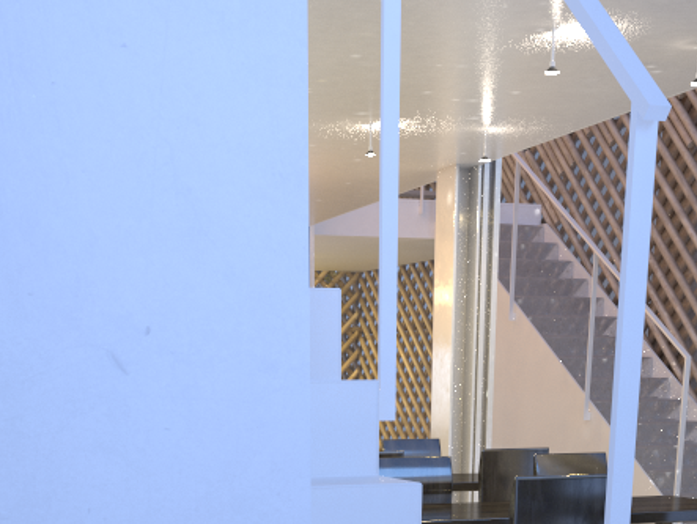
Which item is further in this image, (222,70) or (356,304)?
(356,304)

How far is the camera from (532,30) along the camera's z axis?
296cm

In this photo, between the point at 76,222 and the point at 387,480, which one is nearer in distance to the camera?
the point at 76,222

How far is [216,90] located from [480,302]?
4.18 m

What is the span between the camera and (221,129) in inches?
15.6

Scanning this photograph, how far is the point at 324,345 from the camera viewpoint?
4.76 ft

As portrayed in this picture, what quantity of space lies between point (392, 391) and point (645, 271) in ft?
1.50

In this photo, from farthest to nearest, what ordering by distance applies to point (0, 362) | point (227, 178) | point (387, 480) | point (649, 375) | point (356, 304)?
1. point (356, 304)
2. point (649, 375)
3. point (387, 480)
4. point (227, 178)
5. point (0, 362)

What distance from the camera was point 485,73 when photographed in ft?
10.9

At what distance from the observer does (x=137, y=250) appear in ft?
1.27

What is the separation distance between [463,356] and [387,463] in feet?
5.19

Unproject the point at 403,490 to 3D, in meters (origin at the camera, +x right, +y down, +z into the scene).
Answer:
(0.05, 0.20, 1.23)

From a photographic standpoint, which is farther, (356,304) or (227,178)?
(356,304)

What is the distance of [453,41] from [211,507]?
2707 millimetres

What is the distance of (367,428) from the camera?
1341 mm

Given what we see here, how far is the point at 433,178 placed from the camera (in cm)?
486

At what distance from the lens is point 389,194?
1.39 meters

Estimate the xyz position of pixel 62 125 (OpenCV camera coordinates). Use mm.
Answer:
(-75, -32, 381)

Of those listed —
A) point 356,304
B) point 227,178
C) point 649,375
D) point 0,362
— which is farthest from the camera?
point 356,304

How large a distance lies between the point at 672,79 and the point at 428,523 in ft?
4.37

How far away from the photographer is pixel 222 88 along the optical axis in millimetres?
397

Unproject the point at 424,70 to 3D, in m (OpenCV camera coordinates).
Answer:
(0.16, -0.38, 3.28)

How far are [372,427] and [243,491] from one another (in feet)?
3.15
